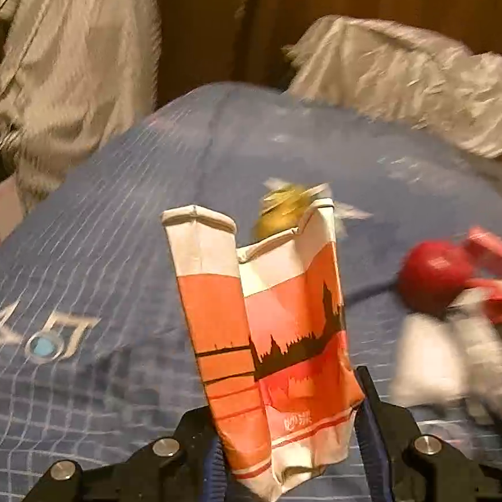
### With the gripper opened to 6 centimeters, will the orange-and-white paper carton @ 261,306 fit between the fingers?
Yes.

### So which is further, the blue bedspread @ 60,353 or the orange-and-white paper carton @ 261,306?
The blue bedspread.

